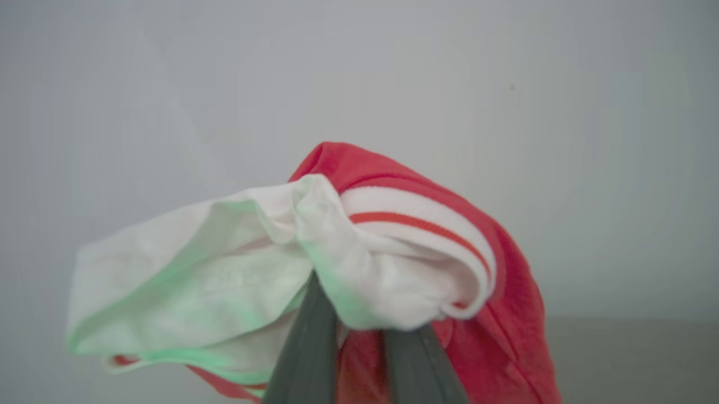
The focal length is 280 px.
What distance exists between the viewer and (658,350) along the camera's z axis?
0.34 meters

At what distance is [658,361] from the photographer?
33.2cm
